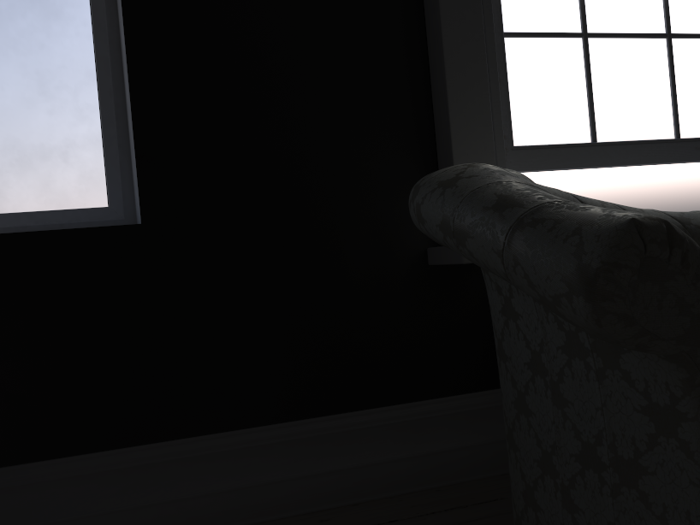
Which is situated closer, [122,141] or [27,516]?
[27,516]

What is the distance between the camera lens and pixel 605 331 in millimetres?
1256

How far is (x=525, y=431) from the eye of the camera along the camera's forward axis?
6.25ft

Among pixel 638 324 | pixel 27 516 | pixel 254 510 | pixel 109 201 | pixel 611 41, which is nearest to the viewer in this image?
pixel 638 324

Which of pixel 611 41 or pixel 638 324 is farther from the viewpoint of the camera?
pixel 611 41

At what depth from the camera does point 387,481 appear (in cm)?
283

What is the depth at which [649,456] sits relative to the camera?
1440mm

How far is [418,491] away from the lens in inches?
113

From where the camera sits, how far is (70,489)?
8.22ft

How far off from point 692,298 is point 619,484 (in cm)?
46

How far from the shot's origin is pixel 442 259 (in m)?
2.81

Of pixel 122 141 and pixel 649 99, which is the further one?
pixel 649 99

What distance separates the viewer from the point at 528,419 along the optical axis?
74.0 inches

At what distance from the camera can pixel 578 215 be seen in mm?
1375

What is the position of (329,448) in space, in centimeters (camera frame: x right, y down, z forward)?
(-7, 68, 278)

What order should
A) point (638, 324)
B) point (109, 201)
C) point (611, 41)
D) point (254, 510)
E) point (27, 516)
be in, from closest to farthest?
point (638, 324)
point (27, 516)
point (254, 510)
point (109, 201)
point (611, 41)

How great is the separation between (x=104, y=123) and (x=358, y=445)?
60.6 inches

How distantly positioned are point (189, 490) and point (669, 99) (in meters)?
2.53

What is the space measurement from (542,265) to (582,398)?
0.42m

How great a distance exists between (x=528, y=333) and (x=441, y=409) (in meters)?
1.19

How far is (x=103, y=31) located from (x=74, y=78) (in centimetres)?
21

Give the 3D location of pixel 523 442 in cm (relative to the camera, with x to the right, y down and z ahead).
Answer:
(44, 46, 193)

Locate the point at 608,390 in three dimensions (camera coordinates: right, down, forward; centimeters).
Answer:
(52, 26, 152)
